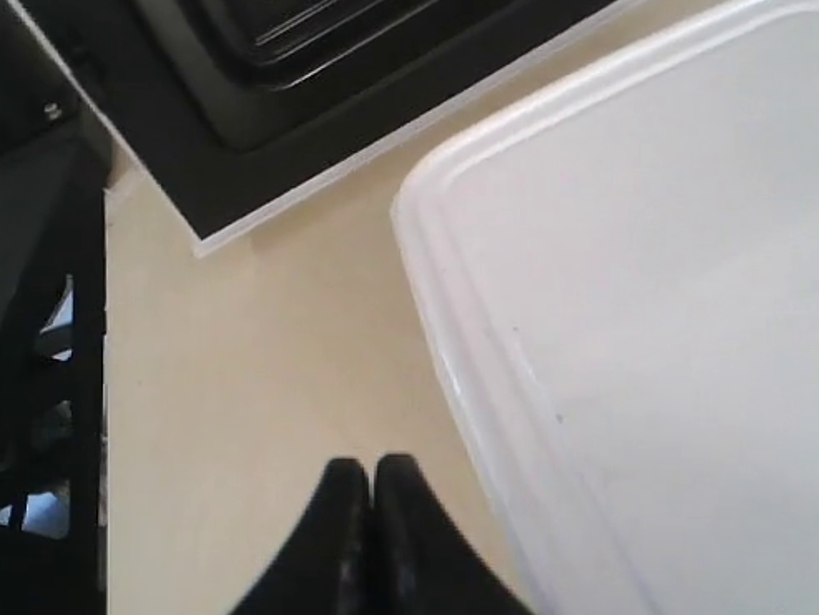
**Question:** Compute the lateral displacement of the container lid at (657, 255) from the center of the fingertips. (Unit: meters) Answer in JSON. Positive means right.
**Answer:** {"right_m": 0.09}

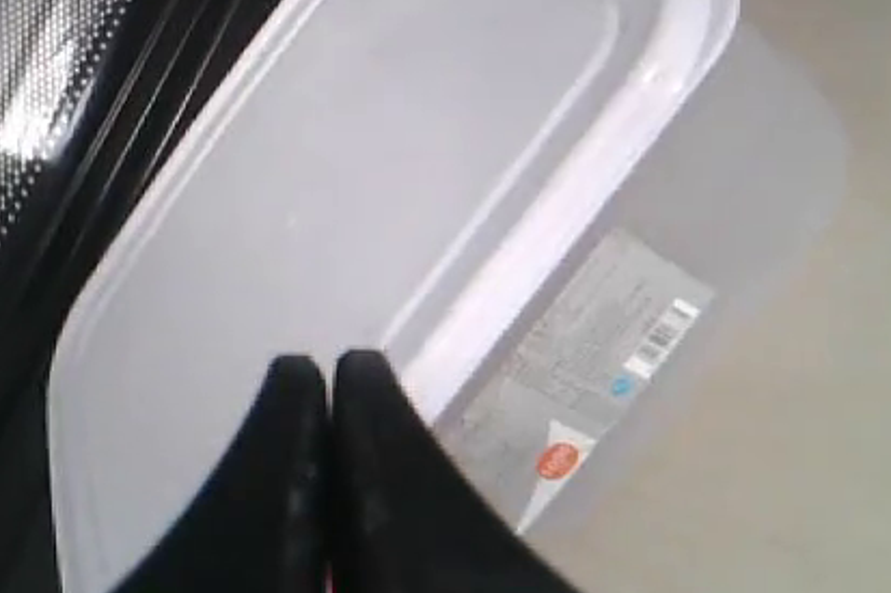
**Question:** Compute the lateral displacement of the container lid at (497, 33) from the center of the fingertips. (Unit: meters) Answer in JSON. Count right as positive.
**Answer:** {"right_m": 0.04}

